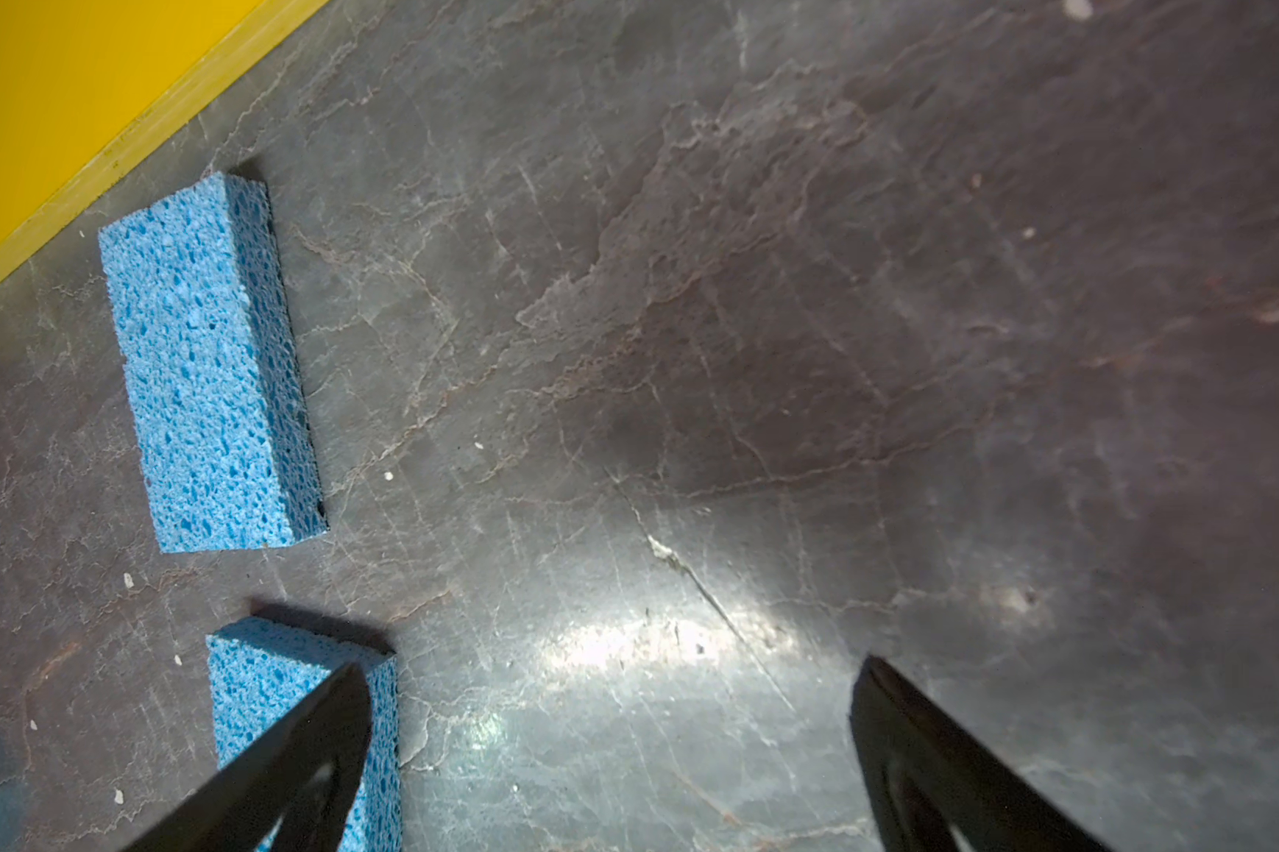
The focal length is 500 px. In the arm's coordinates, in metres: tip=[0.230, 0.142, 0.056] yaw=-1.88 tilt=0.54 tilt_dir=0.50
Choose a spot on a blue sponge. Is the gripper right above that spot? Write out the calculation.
Blue sponge: at (188, 252)
Where the gripper would land: (665, 589)
Gap right in the picture: about -0.165 m
Gap up in the picture: about 0.094 m
Picture right, in the arm's axes = (cos(yaw), sin(yaw)) = (cos(-1.88), sin(-1.88)) = (-0.304, -0.953)
Picture up, in the arm's axes = (-sin(yaw), cos(yaw)) = (0.953, -0.304)
Move = gap right * picture right + gap up * picture up = -0.165 * (-0.304, -0.953) + 0.094 * (0.953, -0.304) = (0.140, 0.129) m
Target = tip + move = (0.230, 0.142) + (0.140, 0.129) = (0.370, 0.271) m
Distance to move = sqrt(0.140^2 + 0.129^2) = 0.190 m
Lined up (within 0.02 m)? 0.190 >= 0.02, so no
